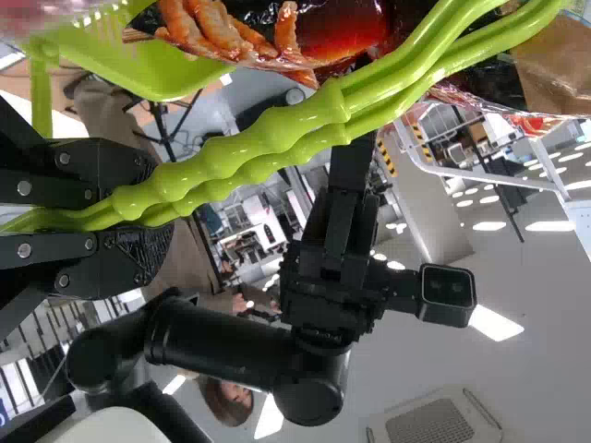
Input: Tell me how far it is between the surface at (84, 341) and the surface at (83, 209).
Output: About 295 mm.
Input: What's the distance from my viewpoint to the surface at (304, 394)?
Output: About 351 mm.
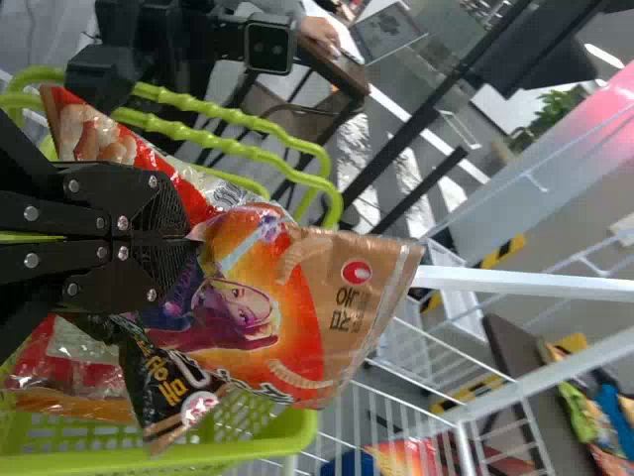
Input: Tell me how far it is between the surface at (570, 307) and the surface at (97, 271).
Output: About 1770 mm.
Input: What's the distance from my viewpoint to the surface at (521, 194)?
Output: About 2014 mm.
